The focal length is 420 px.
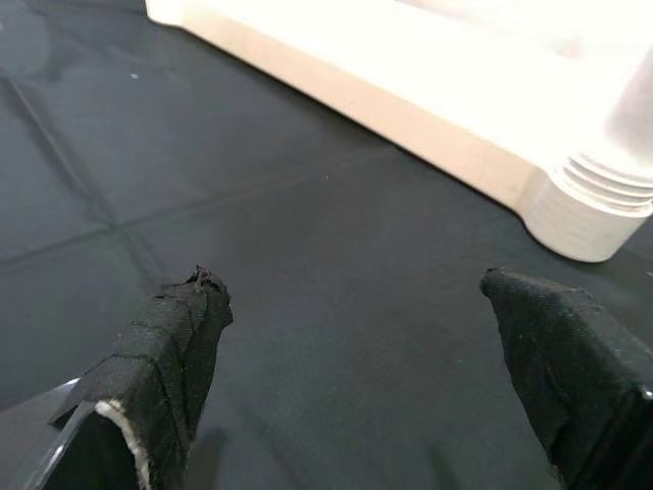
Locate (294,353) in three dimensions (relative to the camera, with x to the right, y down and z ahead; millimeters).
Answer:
(-12, 38, 144)

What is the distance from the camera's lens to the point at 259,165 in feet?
0.771

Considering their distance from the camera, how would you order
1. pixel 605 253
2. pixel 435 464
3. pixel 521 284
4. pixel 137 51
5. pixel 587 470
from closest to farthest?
pixel 587 470
pixel 521 284
pixel 435 464
pixel 605 253
pixel 137 51

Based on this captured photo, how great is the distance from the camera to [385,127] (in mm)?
288

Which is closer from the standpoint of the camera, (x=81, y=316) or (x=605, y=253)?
(x=81, y=316)

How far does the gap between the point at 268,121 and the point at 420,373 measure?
0.648 feet

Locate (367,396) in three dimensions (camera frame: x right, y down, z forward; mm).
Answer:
(13, 51, 137)

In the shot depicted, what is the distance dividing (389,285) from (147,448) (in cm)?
12.8

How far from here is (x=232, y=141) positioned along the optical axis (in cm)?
25.2

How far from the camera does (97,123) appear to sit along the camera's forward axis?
245 millimetres

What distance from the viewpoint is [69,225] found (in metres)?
0.175

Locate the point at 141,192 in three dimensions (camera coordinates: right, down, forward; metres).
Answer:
(-0.091, -0.025, 0.199)

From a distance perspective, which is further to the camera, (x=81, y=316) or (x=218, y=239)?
(x=218, y=239)

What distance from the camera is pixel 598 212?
20.3 cm

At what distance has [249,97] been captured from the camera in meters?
0.304

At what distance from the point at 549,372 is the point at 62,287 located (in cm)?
15.6

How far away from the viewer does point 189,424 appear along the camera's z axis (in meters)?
0.076

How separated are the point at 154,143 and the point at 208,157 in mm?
33

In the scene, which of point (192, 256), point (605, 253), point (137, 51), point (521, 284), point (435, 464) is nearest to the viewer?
point (521, 284)

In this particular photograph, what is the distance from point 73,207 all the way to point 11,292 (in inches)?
2.00

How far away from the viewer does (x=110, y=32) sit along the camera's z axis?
379mm

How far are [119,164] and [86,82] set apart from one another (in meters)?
0.119

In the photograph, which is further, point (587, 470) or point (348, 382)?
point (348, 382)
